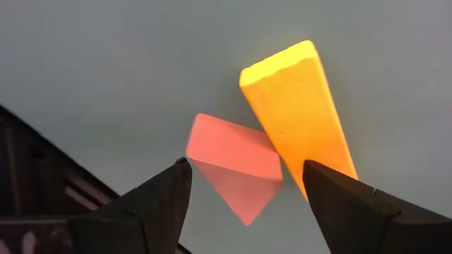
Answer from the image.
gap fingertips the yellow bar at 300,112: 37 mm
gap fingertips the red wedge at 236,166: 14 mm
